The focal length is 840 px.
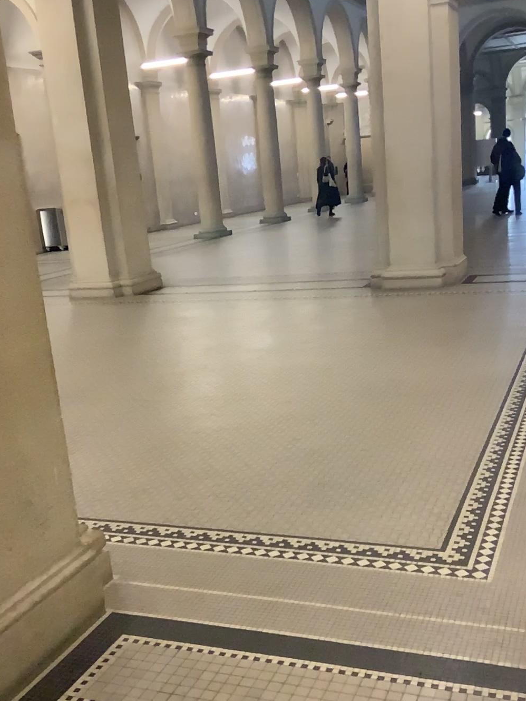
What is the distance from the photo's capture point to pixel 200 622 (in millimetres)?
2860

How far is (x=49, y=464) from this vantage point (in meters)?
2.80

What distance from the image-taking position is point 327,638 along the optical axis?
268 centimetres

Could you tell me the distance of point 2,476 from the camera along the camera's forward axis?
2.56 meters

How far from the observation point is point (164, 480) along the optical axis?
421 cm

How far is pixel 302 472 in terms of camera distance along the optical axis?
4.15 meters

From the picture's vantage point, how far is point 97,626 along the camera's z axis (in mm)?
2885

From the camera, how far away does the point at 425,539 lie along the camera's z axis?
3324 millimetres

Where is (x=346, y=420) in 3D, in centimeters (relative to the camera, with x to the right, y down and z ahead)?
(48, 41, 481)

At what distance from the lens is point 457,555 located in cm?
316
